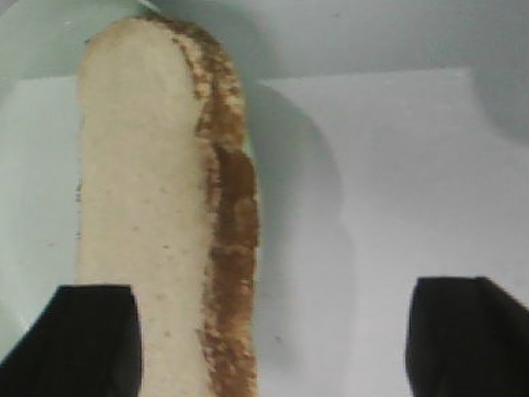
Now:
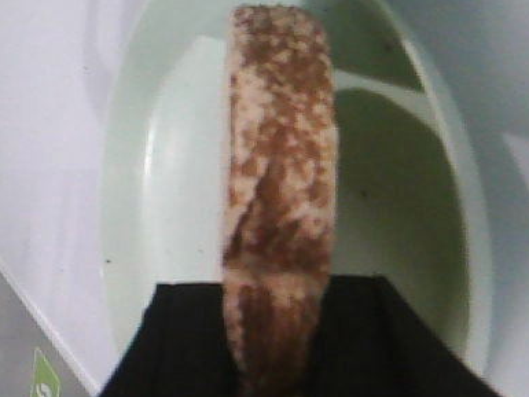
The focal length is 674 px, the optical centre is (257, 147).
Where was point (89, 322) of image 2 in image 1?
out of view
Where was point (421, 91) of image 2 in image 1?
hidden
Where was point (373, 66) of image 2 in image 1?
hidden
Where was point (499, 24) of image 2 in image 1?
[226, 15]
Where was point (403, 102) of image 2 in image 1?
hidden
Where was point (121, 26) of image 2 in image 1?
out of view
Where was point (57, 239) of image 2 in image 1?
out of view
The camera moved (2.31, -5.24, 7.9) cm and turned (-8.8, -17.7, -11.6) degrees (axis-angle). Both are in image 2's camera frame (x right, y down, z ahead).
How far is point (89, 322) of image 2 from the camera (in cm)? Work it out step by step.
Same point in image 1: out of view, so can't triangulate
Depth ≈ 35.0 cm
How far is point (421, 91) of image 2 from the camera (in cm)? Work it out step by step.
Same point in image 1: hidden, so can't triangulate
Depth ≈ 16.5 cm
